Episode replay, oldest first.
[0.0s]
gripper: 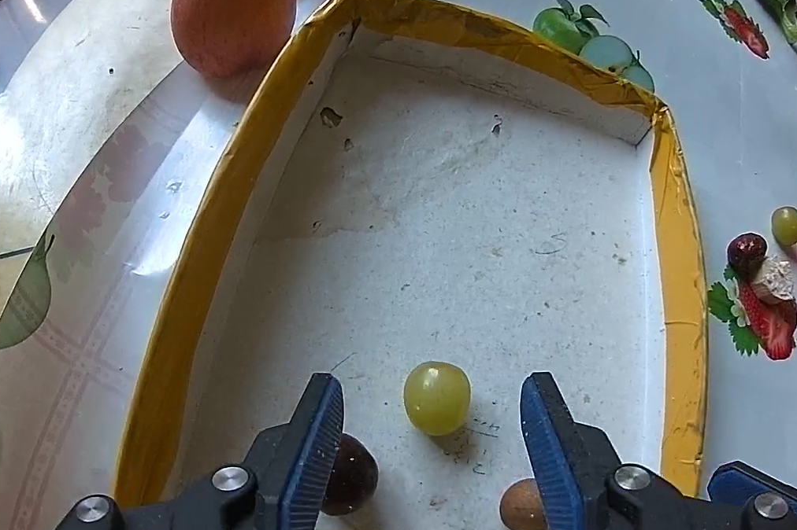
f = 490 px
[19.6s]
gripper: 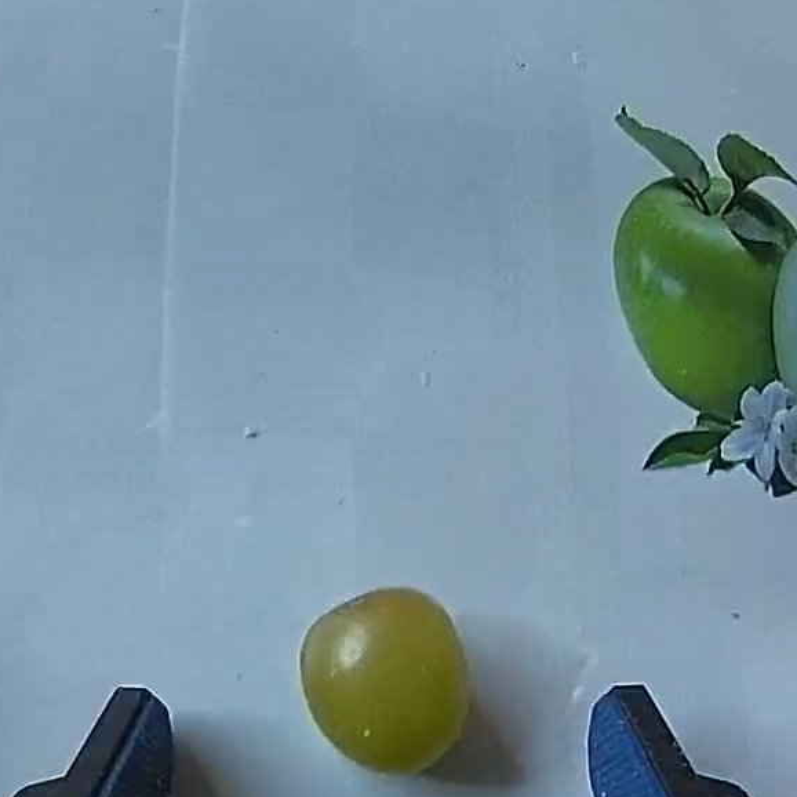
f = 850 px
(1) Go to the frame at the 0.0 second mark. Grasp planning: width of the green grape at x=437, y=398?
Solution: Just about 23 millimeters.
